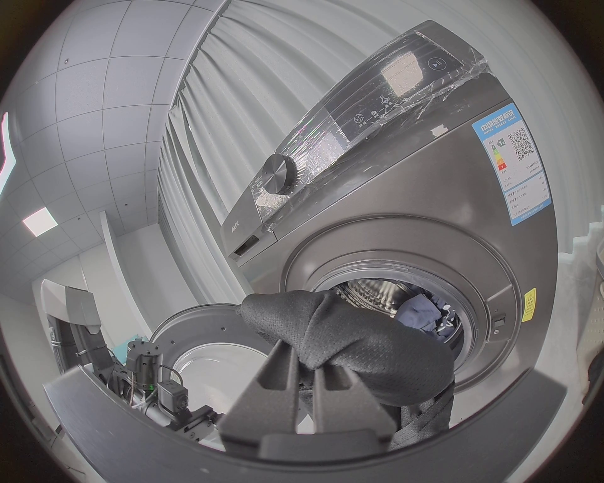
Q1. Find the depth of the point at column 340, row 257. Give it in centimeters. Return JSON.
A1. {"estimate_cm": 24}

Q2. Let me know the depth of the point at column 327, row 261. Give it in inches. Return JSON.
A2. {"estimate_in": 10}

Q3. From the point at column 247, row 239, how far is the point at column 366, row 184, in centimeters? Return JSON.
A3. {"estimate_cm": 25}

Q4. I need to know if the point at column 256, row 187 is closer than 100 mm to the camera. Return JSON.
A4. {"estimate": false}

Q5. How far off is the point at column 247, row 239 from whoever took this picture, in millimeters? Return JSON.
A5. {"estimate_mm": 332}

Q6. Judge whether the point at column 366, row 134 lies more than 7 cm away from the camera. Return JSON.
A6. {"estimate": true}

